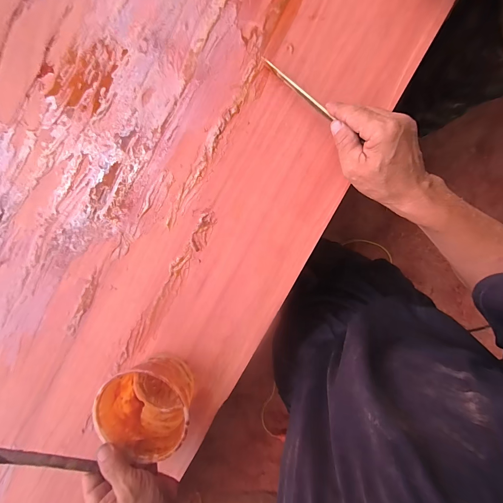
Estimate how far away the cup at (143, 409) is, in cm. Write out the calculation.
Edge pixels: (152, 357), (152, 464)
Real size: about 14.1 cm
Apparent size = 464 - 357 = 107 px
Focal length: about 270 px
Depth = focal length * real size / apparent size = 270 * 14.1 / 107 = 35.6 cm
